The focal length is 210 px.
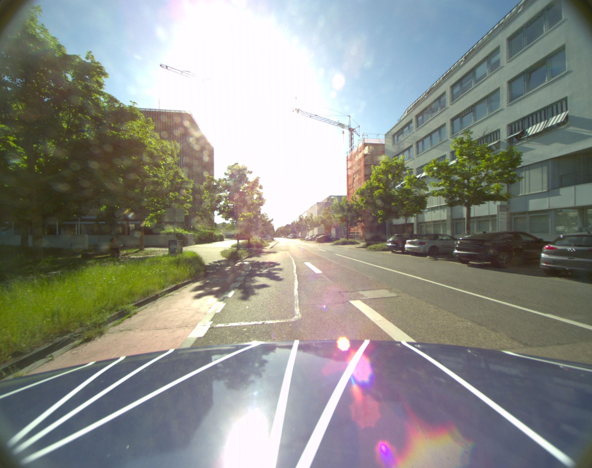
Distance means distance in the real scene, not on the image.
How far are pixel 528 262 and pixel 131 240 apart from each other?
103 ft

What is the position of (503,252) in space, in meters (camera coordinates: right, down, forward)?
(8.47, 0.68, 8.55)

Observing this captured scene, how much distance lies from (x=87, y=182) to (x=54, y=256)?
9.12 m

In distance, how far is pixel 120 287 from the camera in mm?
5108

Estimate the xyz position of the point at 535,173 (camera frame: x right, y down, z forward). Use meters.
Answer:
(17.49, -4.61, 15.26)

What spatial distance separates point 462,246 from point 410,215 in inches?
619

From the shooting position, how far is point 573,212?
14.1 meters

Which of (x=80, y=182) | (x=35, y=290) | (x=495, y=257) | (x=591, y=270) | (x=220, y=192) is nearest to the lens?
(x=35, y=290)

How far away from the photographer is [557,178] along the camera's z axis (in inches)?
563

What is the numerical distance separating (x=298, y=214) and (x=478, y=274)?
69.1 metres

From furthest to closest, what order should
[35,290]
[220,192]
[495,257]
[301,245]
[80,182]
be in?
1. [301,245]
2. [220,192]
3. [80,182]
4. [495,257]
5. [35,290]

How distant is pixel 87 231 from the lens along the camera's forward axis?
42.6 m

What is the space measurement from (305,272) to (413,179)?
50.3 feet

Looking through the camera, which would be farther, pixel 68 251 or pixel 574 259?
pixel 68 251

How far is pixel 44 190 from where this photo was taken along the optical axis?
8.07 meters

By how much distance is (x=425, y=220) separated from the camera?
1047 inches

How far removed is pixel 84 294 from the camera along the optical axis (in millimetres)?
4188

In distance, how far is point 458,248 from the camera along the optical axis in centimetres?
938

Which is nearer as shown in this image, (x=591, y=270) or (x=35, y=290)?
(x=35, y=290)

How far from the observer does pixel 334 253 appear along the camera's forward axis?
16749mm

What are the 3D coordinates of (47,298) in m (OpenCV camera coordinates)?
(-4.47, 1.11, 3.72)

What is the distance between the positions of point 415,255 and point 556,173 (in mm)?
11171
